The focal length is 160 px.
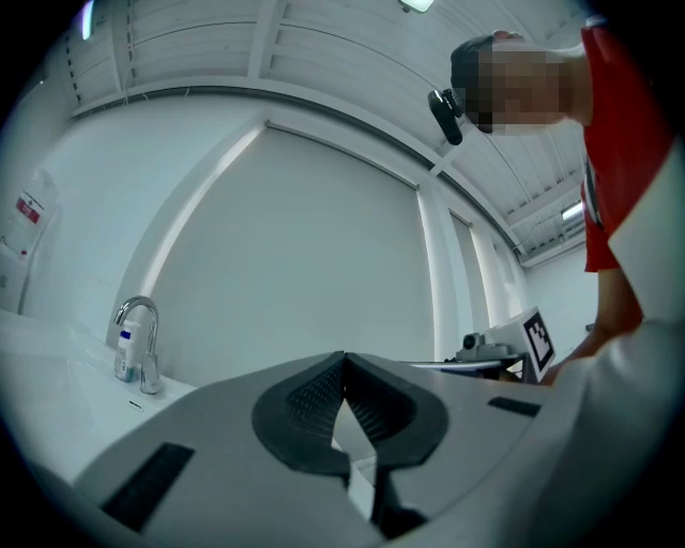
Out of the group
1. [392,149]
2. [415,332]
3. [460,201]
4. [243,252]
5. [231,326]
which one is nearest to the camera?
[231,326]

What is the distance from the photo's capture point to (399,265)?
1.023 m

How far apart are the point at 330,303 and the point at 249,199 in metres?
0.701

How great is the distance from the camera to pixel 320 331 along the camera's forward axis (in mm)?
691

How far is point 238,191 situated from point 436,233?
4.610 ft

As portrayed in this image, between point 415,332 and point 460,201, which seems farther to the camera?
point 460,201

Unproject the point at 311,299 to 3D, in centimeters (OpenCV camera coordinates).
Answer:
(-14.4, 11.7, 72.6)

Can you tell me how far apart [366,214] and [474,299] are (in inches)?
52.62

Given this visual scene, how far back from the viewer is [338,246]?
2.887 ft

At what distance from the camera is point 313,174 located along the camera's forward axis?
100.0 centimetres

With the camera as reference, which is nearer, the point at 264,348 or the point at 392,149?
the point at 264,348

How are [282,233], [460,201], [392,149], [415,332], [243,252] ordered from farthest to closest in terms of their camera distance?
[460,201]
[392,149]
[415,332]
[282,233]
[243,252]

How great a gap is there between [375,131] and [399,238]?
117.5 cm

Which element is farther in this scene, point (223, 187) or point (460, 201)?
point (460, 201)

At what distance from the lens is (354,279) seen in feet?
2.791

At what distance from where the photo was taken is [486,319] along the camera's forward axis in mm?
1335

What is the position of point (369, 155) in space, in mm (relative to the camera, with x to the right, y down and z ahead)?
(240, -1081, 1278)

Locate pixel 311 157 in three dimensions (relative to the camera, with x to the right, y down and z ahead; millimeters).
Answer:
(-240, -882, 1064)

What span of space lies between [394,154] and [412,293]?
4.074 feet

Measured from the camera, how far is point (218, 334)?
519 mm

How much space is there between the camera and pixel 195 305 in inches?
20.11

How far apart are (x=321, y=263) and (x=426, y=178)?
1.450 meters

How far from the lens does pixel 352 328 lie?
0.756 meters
